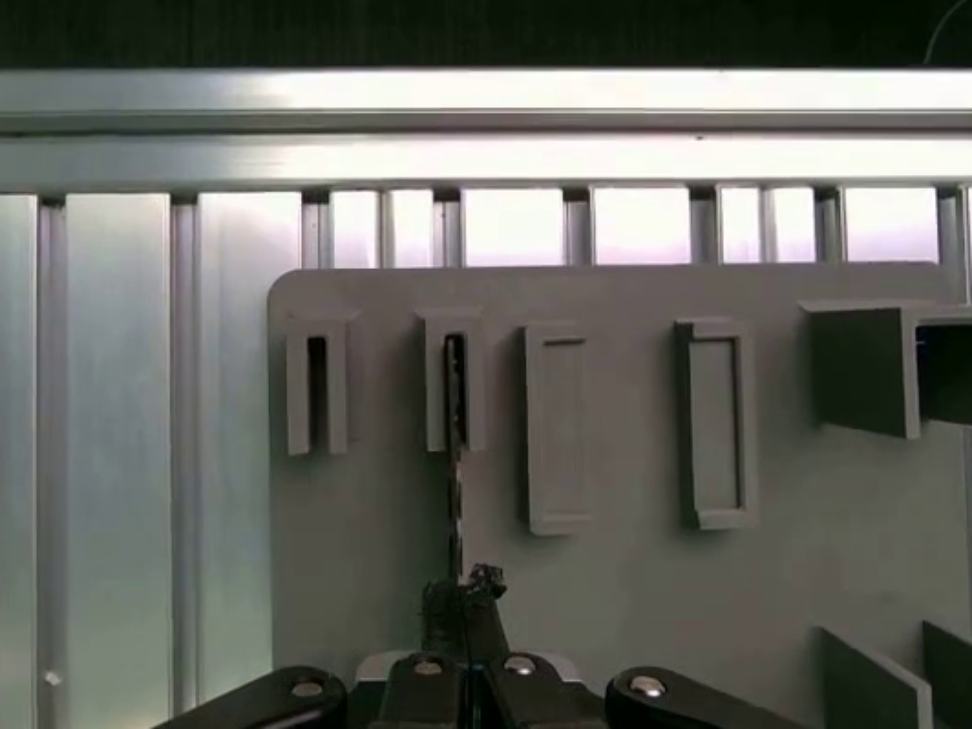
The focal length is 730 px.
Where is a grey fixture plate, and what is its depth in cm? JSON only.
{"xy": [843, 539], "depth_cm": 21.4}
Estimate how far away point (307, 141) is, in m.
0.22
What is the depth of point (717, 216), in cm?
22.3
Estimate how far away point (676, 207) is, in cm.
22.2
